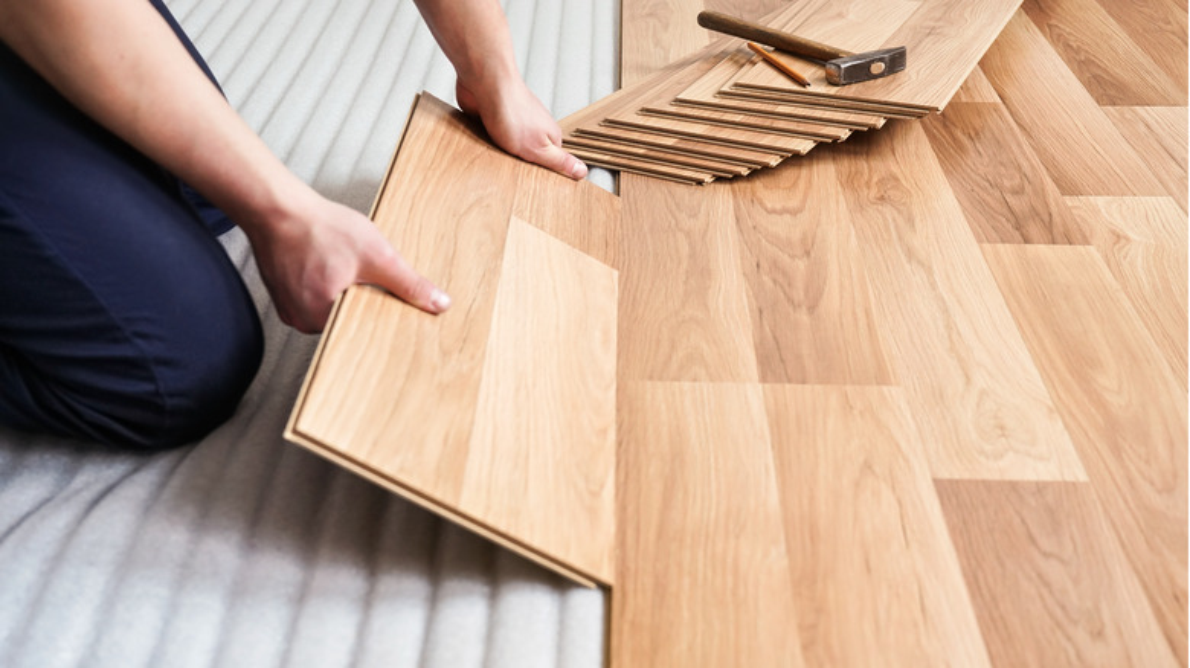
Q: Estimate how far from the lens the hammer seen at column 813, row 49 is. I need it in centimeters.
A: Its depth is about 202.3 centimeters.
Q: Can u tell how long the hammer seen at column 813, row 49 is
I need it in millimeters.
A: It measures roughly 264 millimeters.
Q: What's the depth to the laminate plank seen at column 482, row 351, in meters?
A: Somewhere near 1.423 meters.
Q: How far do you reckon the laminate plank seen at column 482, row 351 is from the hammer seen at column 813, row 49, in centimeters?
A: I get 81.1 centimeters.
